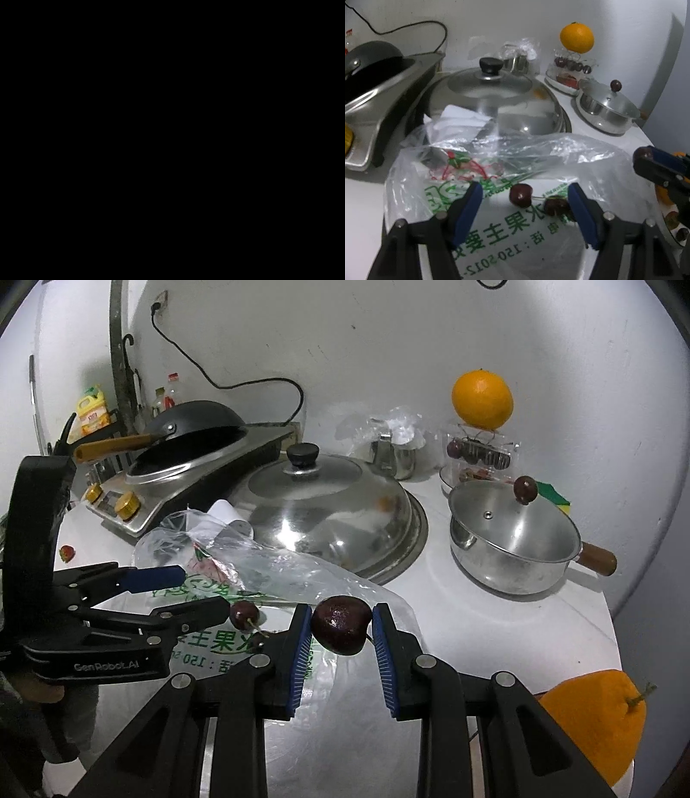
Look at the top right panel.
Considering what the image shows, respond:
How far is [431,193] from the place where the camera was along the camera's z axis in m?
0.140

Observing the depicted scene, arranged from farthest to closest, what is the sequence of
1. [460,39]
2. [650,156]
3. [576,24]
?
[460,39]
[576,24]
[650,156]

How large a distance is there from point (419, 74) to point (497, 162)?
0.764 feet

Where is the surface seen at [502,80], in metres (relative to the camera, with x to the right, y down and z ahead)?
(-0.027, -0.104, 0.254)

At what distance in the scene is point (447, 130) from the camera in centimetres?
14.1

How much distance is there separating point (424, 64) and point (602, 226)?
15.57 inches

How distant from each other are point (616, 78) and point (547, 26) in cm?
38.5

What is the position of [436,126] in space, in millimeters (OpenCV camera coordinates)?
(-81, -14, 137)

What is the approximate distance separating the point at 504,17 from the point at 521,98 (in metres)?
0.359

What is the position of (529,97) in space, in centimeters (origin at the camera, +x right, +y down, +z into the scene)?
(1.9, -7.0, 24.2)

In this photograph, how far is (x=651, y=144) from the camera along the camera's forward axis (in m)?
0.315

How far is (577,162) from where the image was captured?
0.524ft

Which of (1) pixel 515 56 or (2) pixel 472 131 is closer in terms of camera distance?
(2) pixel 472 131

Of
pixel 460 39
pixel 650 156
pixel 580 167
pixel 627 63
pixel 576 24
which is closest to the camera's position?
pixel 650 156

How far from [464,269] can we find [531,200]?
0.107 metres

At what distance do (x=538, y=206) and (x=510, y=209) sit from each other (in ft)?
0.112

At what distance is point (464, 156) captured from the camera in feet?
0.482

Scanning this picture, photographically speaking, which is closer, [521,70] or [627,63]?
[521,70]

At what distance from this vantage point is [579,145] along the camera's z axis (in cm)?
15.6

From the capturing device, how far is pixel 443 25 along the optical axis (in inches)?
13.95

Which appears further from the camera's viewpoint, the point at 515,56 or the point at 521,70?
the point at 521,70

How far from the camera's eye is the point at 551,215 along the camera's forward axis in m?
0.153

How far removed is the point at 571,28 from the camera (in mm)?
306
